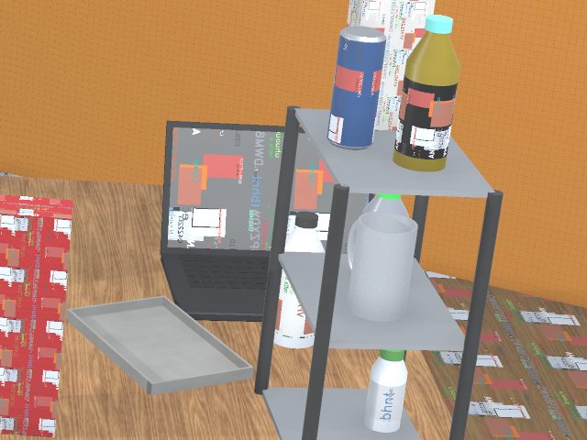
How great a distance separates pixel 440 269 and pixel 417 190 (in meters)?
2.602

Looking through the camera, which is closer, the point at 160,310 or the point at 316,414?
the point at 316,414

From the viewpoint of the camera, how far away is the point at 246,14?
476.9 cm

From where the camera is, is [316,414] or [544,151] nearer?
[316,414]

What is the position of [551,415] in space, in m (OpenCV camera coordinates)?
(0.528, 0.401, 4.155)

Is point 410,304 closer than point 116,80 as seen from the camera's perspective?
Yes

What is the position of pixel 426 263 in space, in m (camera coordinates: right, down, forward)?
(0.314, 0.103, 4.814)

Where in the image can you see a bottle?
(427,100)

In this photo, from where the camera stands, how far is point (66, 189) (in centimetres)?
316.8

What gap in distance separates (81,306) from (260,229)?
333 millimetres

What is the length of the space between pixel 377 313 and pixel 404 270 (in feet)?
0.191

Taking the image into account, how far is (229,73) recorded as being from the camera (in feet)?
15.847

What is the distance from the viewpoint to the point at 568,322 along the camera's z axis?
15.169 ft

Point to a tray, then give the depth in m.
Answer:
(159, 345), 2.662 m

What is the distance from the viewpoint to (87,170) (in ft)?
16.528

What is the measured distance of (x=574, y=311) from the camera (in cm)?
468.9

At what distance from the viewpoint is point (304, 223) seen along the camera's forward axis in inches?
104.82

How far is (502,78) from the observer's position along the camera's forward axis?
15.130ft

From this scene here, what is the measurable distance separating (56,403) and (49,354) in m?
0.064
